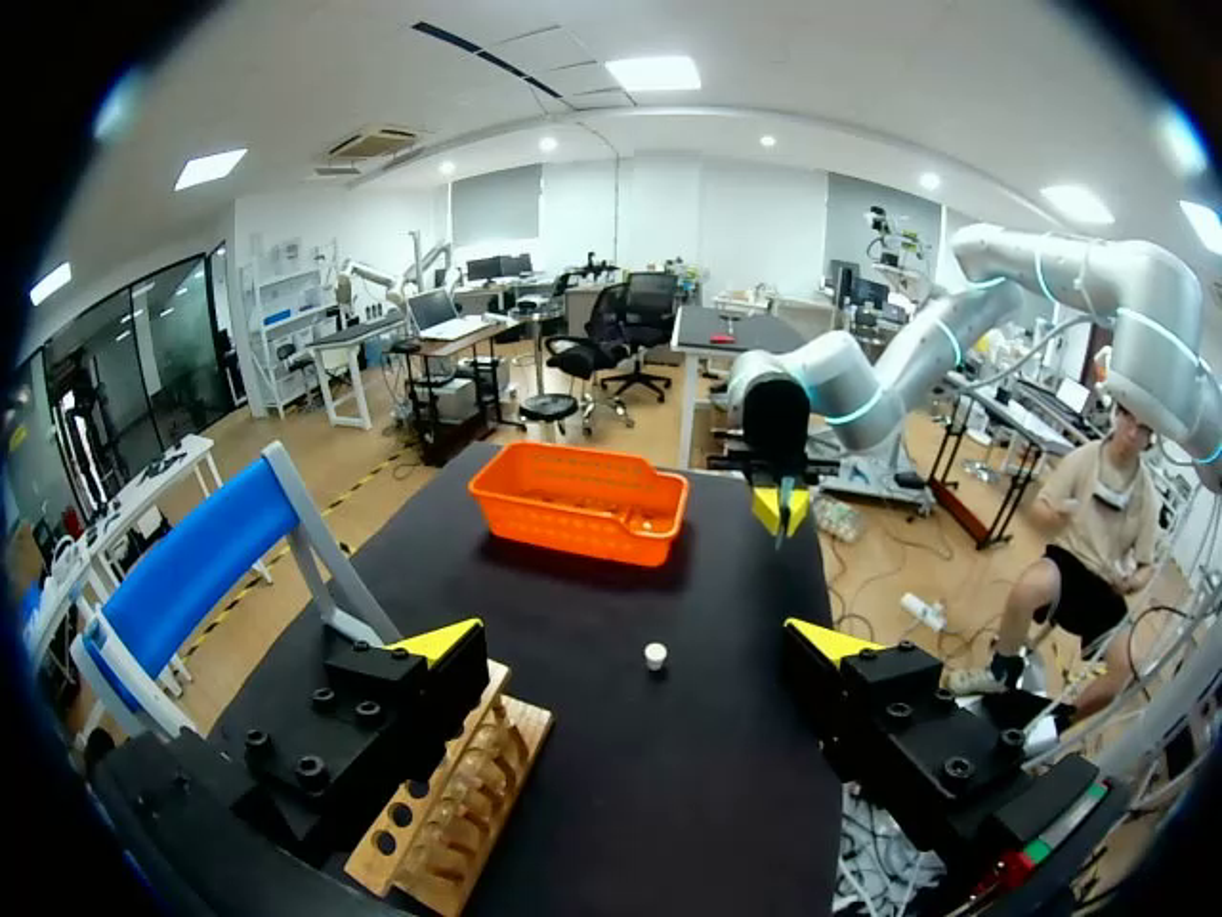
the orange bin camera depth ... 643 mm
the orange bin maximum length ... 322 mm
